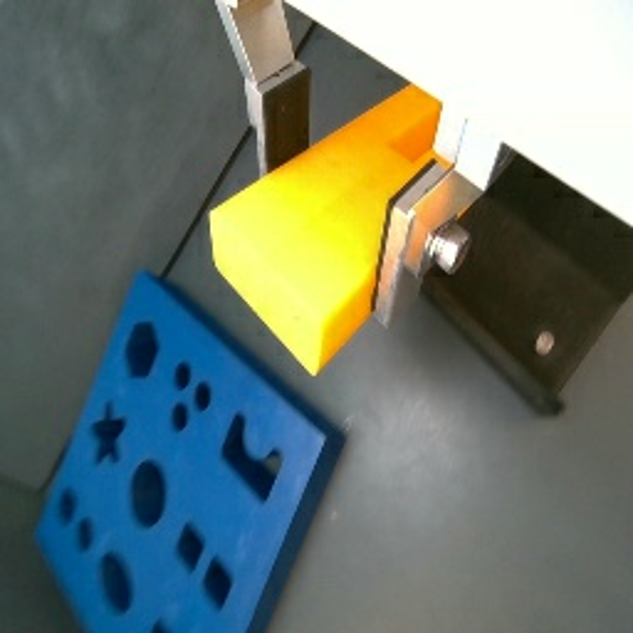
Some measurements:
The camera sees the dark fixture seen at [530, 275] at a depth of 278 millimetres.
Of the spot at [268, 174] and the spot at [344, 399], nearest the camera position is the spot at [268, 174].
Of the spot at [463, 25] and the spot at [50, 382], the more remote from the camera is the spot at [50, 382].
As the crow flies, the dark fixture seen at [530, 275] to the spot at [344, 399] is 158 millimetres.
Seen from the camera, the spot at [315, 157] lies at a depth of 163 millimetres.
